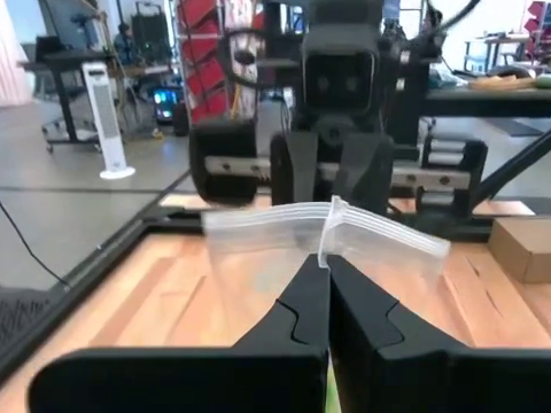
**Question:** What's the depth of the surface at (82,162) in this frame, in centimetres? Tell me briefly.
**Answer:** The camera is separated from the surface at (82,162) by 394.6 centimetres.

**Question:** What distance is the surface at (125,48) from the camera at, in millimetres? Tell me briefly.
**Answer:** The camera sees the surface at (125,48) at a depth of 4443 millimetres.

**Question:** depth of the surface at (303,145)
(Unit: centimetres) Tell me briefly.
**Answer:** Measured from the camera, the surface at (303,145) is 22.6 centimetres away.

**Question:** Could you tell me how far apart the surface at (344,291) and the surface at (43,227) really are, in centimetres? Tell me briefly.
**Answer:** The distance from the surface at (344,291) to the surface at (43,227) is 290.0 centimetres.

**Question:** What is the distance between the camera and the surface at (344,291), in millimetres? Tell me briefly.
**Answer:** The range from the camera to the surface at (344,291) is 79 millimetres.

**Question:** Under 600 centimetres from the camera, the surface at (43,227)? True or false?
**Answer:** true

